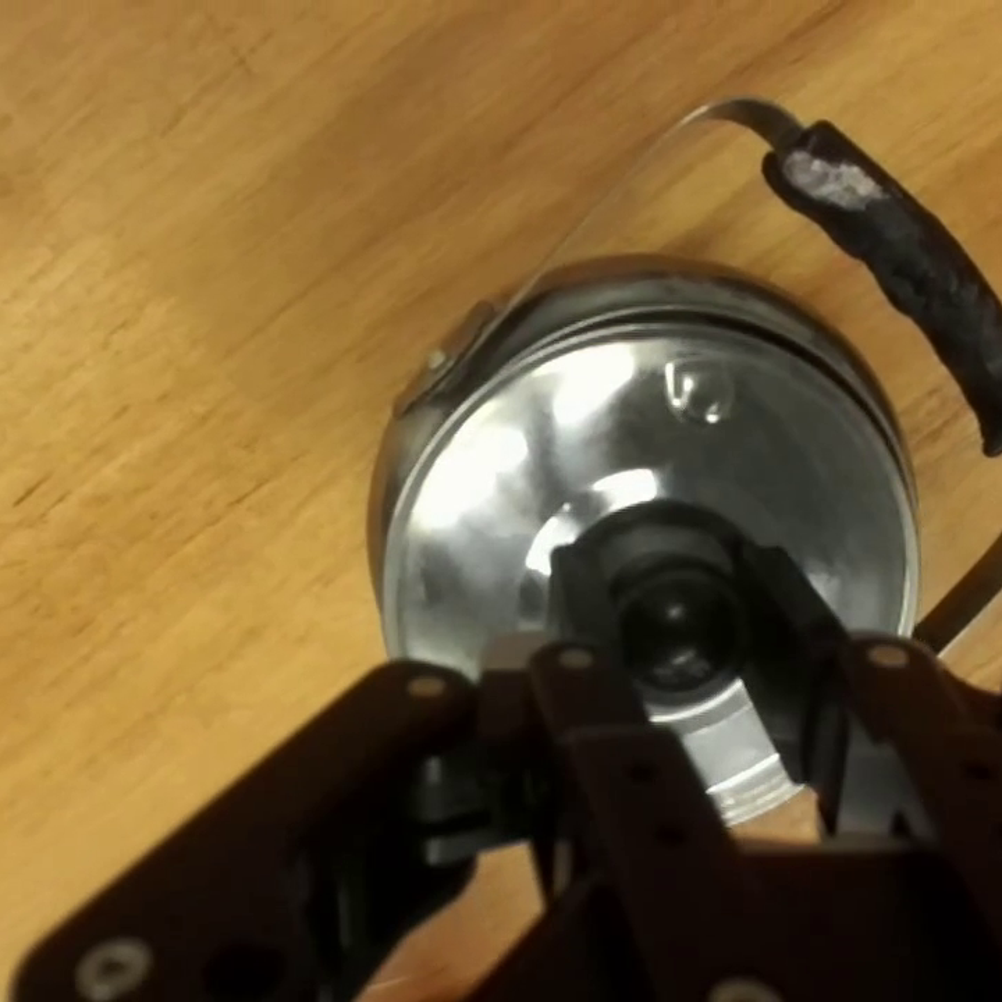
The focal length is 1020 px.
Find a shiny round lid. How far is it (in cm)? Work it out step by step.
Position in the image: (643, 412)
Endpoints: (394, 512), (900, 463)
Apparent span = √((900 - 394)² + (512 - 463)²) = 508 px
True span ≈ 8.9 cm
Depth = focal length · true span / apparent span = 1020 · 8.9 / 508 = 17.9 cm
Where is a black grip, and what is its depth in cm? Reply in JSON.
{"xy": [835, 185], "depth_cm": 18.3}
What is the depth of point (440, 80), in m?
0.237
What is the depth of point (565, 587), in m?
0.153
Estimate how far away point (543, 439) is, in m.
0.172
